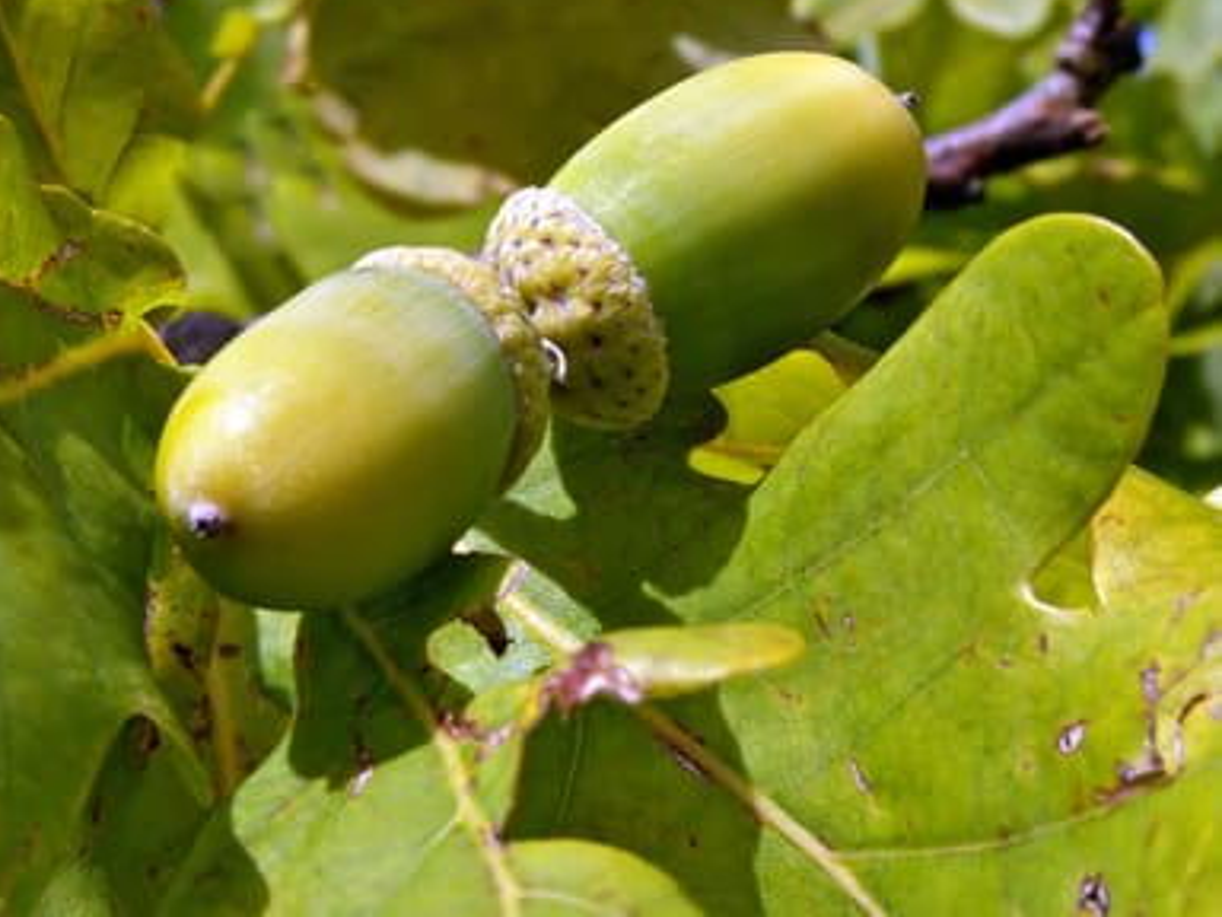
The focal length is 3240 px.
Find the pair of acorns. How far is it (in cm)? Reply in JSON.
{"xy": [539, 326], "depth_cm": 19.8}
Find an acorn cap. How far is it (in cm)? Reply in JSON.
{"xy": [583, 307], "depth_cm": 19.6}
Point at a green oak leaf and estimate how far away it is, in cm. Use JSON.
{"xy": [507, 4], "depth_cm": 31.0}
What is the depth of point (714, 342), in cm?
19.7
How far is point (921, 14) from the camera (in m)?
0.324
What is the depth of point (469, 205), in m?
0.304
